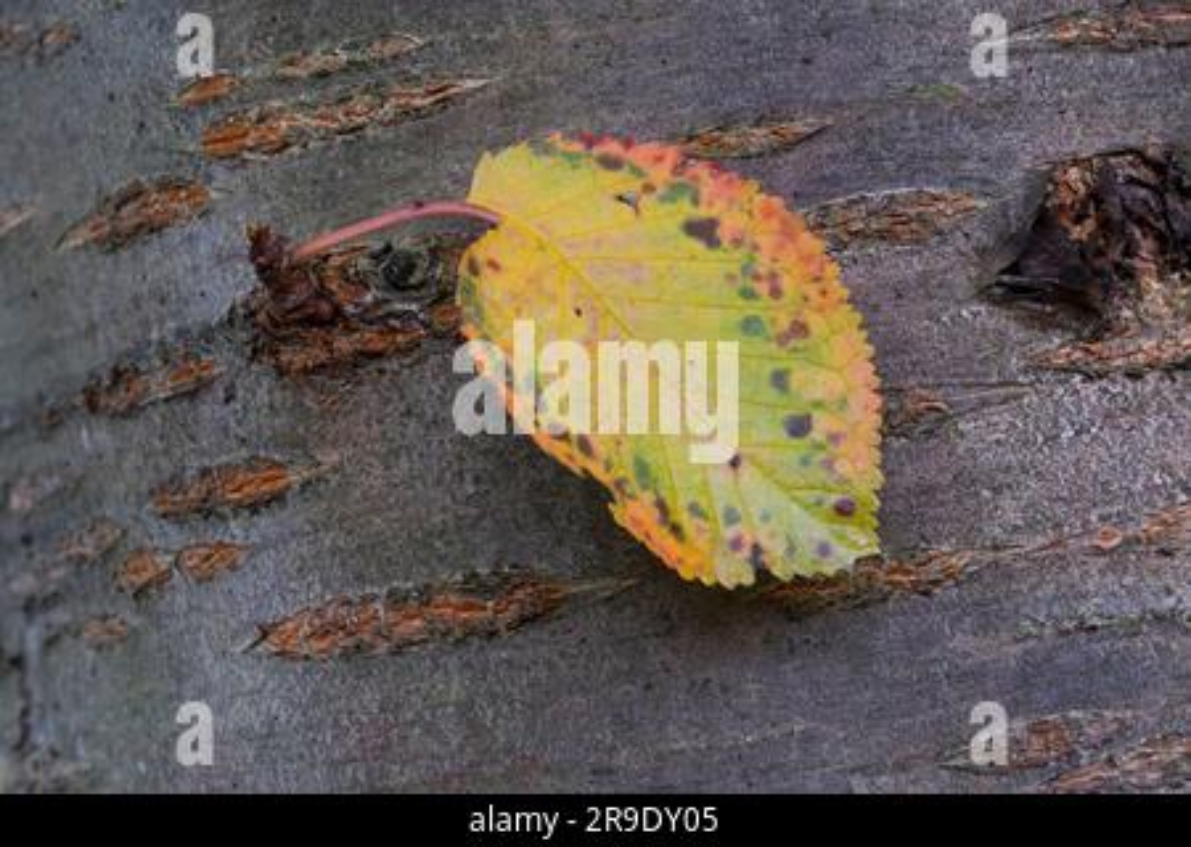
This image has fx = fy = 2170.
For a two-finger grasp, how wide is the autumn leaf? Roughly 3.9 cm
